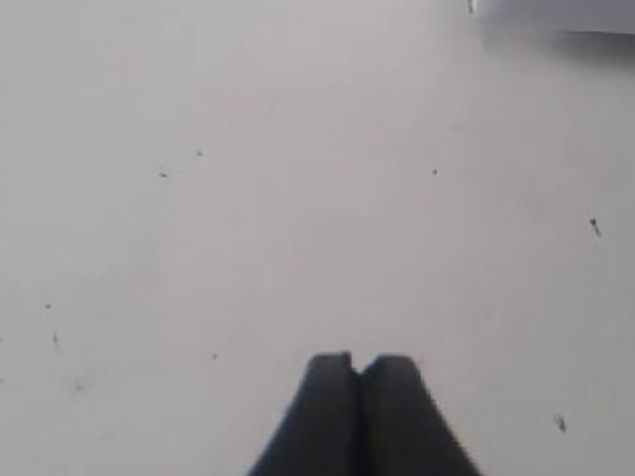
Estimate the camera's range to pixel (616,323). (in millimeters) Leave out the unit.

282

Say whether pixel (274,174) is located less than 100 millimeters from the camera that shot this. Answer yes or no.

No.

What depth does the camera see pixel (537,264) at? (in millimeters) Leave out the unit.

296

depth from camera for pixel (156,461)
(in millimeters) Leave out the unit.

245

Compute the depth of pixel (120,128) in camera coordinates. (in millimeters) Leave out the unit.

327

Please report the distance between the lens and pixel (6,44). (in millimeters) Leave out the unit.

354

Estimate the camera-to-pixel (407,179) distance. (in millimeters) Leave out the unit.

318

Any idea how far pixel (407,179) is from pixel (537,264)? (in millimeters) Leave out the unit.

51

